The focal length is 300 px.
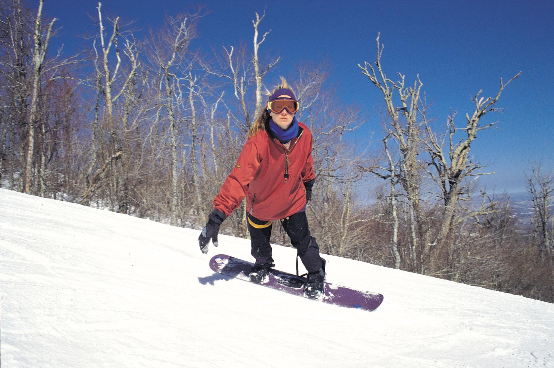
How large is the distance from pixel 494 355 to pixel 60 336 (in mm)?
2184

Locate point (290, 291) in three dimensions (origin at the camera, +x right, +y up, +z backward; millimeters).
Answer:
(109, -890, -2498)

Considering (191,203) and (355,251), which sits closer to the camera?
(191,203)

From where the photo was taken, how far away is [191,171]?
12.3 meters

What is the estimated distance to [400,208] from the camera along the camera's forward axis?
43.3 ft

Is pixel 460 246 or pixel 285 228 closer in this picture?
pixel 285 228

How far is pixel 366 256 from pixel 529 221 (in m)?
25.3

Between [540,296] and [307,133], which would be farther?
[540,296]

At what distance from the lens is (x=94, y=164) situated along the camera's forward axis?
33.2 ft

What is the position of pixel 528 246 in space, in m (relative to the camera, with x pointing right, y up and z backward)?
(18.65, -4.65, -22.50)

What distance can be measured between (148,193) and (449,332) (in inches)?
435

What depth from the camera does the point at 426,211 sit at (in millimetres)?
12844

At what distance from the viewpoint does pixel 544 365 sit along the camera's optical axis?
163 cm

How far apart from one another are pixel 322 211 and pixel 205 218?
4662 millimetres

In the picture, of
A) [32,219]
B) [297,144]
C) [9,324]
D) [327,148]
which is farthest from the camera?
[327,148]

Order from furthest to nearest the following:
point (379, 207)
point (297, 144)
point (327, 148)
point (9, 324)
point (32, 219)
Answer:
point (379, 207), point (327, 148), point (32, 219), point (297, 144), point (9, 324)

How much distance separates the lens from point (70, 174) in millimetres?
9969

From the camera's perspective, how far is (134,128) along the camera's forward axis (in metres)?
11.3

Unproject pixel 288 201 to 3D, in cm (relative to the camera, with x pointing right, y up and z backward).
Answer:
(9, -14, -239)

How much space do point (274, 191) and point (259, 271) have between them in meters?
0.79

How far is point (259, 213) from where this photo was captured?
242 cm

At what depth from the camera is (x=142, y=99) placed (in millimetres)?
14383

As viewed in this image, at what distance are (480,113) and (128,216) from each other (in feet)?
58.8
